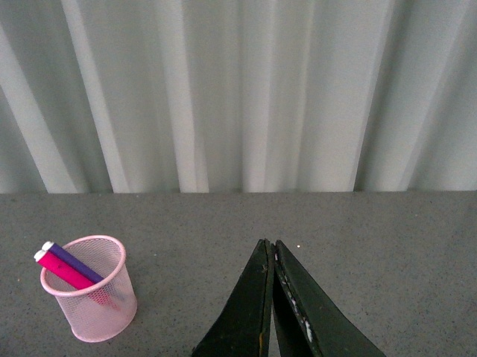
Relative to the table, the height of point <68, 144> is 0.110 m.
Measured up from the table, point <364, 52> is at 0.283 m.
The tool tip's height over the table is 0.282 m.
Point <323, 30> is 0.313 m above the table.
